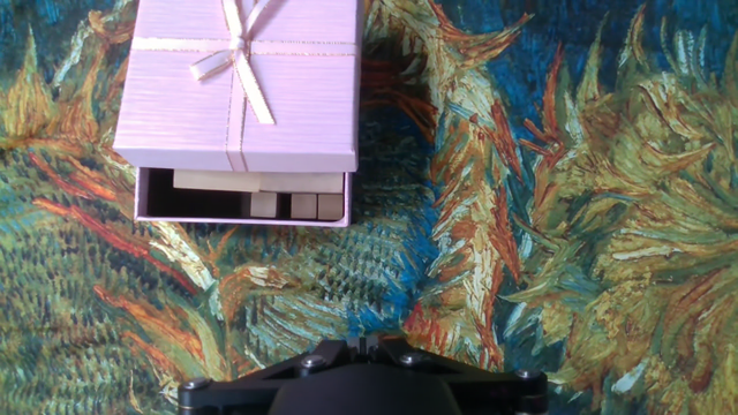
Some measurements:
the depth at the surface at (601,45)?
42 cm

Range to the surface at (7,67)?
42 cm

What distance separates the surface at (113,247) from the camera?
42 cm

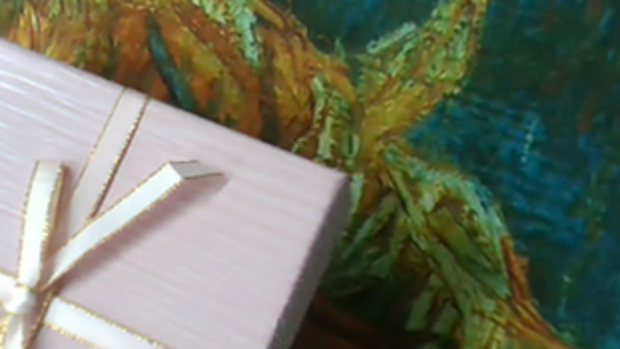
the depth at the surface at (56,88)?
29 cm

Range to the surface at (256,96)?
35 cm

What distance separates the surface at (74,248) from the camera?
28 cm

